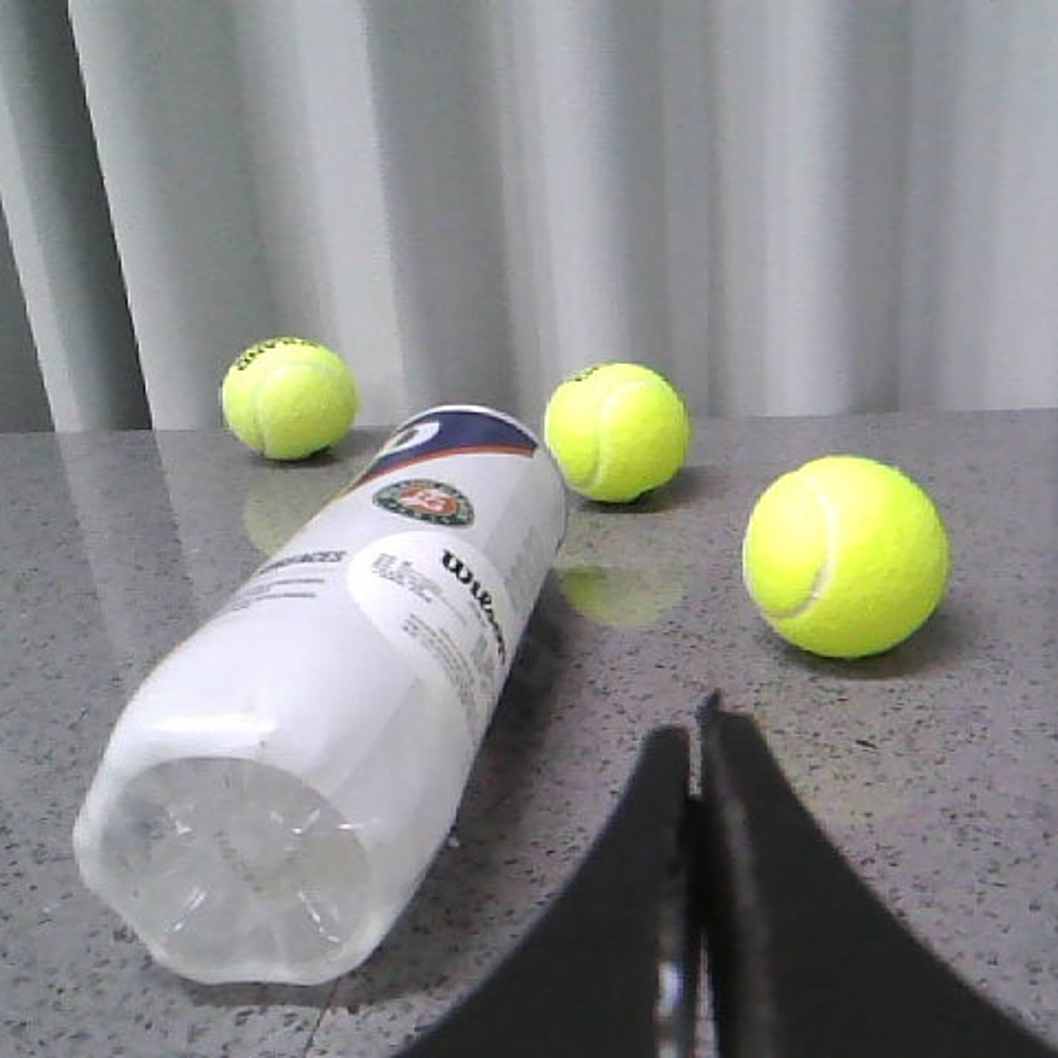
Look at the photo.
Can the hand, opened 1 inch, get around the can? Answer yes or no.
no

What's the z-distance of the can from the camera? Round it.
around 10 inches

